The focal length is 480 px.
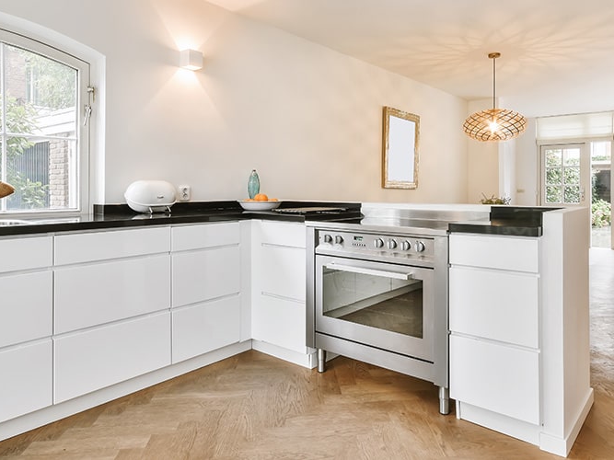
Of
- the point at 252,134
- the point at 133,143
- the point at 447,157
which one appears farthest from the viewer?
the point at 447,157

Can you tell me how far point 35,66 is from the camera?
2649 millimetres

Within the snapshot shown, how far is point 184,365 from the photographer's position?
2653 mm

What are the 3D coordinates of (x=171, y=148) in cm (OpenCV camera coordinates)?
(-88, -53, 317)

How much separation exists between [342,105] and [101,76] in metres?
2.45

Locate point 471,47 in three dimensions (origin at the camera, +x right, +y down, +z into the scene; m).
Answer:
(1.56, -1.72, 4.53)

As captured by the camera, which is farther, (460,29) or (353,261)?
(460,29)

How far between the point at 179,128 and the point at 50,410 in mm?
1846

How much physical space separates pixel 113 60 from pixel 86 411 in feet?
6.31

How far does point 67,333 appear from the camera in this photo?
209 cm

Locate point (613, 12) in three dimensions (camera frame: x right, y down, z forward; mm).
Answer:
(2327, -1652, 3615)

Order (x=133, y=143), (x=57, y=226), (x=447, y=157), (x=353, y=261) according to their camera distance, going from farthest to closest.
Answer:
(x=447, y=157), (x=133, y=143), (x=353, y=261), (x=57, y=226)

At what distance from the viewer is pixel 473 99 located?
23.1 feet

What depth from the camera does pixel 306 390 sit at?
2425mm

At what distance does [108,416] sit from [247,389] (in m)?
0.64

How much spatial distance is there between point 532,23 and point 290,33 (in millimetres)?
1971

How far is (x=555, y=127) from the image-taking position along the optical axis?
27.4ft

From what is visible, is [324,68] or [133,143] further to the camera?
[324,68]

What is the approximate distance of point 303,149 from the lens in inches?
167

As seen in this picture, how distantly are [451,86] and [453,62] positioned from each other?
118 centimetres

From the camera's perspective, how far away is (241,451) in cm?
186

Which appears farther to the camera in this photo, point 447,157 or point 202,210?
point 447,157

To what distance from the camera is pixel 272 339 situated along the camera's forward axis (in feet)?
9.36
